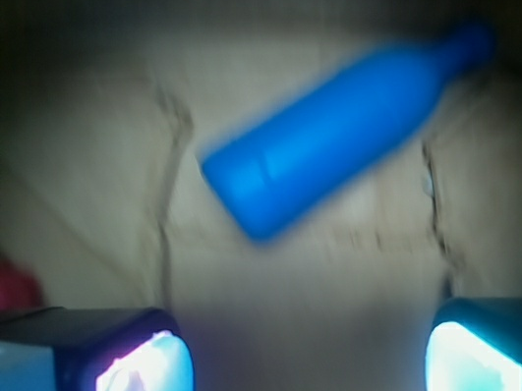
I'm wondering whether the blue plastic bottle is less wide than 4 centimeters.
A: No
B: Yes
B
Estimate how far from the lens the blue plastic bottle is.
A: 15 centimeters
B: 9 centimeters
B
